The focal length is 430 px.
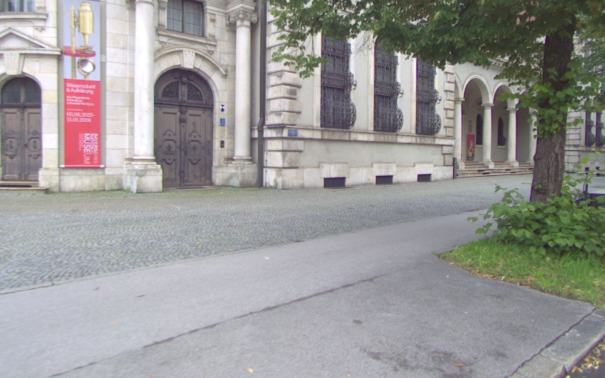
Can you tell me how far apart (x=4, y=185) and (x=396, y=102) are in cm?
1464

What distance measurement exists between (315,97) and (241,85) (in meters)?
2.65

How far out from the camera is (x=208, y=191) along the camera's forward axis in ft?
44.5

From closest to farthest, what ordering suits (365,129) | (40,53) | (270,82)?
(40,53) < (270,82) < (365,129)

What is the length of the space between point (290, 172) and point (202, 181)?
3.28m

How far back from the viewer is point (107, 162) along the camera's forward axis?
42.0 feet

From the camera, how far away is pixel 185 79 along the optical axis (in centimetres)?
1454

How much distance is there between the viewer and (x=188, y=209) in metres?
10.1

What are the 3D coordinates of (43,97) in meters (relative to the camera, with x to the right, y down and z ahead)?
(-7.55, -2.55, 12.04)

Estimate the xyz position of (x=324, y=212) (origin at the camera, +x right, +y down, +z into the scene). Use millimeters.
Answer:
(498, 520, 10047)

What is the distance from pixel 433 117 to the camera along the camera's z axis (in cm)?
2038

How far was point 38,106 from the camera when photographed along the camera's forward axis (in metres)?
12.3

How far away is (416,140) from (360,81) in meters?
4.40

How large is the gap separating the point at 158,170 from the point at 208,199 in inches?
83.2

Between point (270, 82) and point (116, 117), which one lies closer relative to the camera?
point (116, 117)

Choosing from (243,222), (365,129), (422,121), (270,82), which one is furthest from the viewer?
(422,121)

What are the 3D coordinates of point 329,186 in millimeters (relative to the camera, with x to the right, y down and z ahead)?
(989, -93, 15856)

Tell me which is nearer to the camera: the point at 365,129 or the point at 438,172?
the point at 365,129

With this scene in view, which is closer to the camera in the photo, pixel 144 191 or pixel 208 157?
pixel 144 191

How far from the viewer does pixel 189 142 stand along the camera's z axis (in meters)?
15.0

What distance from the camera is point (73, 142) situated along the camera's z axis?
40.5 feet

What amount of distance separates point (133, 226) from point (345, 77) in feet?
35.9

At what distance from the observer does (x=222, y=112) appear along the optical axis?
50.5ft
